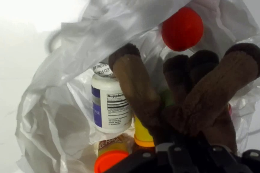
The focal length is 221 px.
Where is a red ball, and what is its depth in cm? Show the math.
Location: (183, 29)
Edge pixels: (165, 44), (200, 17)
Span in the image = √((200 − 165)² + (44 − 17)²) = 44 px
True span ≈ 4.4 cm
Distance from the camera = focal length × true span / span in the image = 221 × 4.4 / 44 = 22.1 cm
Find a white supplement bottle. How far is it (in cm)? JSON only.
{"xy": [114, 109], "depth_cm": 24.5}
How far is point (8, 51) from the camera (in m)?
0.240
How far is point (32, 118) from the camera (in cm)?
19.4
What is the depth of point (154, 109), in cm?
16.8
